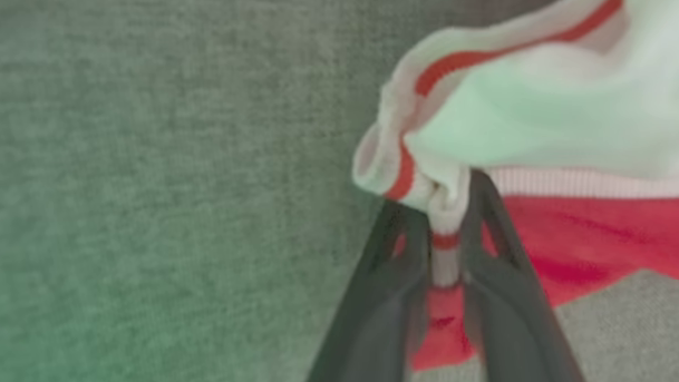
Distance of the spot at [155, 40] from the lens?
7.5 cm
Please tell me the depth of the spot at [190, 204] as seen from the camera.
8.5 cm
Determine whether the spot at [319, 126] is located at a distance greater than 6 cm from the camera. Return a boolean.
true
What's the distance from my viewpoint to the spot at [296, 323]?
9.7 cm
